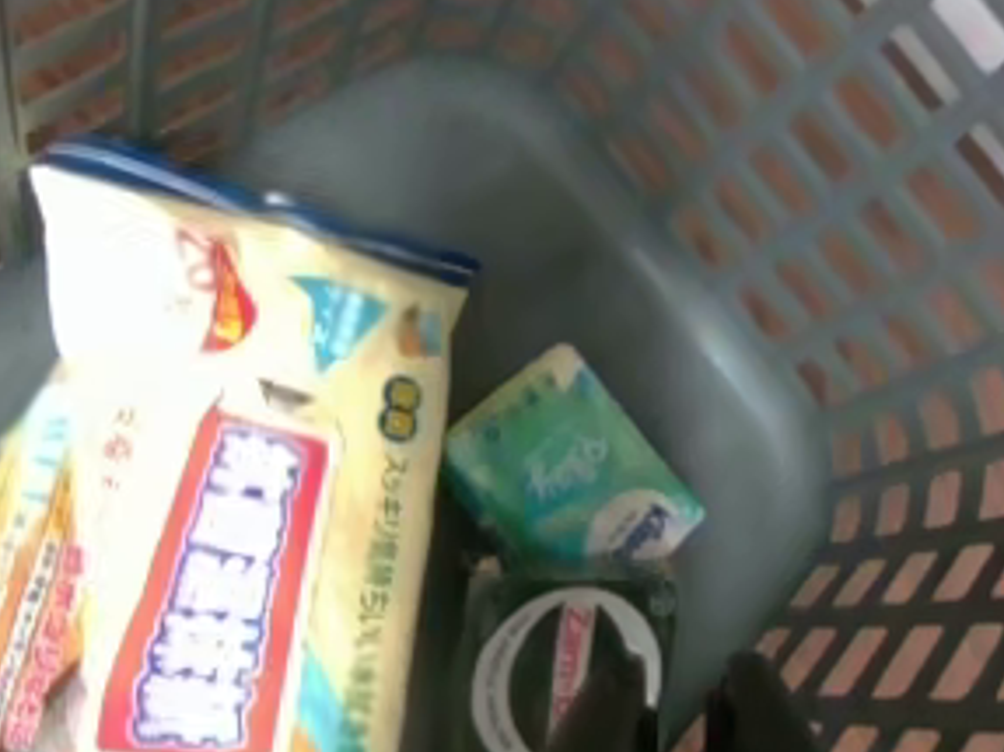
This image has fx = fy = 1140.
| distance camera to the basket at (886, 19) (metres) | 0.32 |
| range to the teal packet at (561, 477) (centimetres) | 35 |
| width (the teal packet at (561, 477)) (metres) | 0.06 |
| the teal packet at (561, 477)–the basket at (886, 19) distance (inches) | 7 |
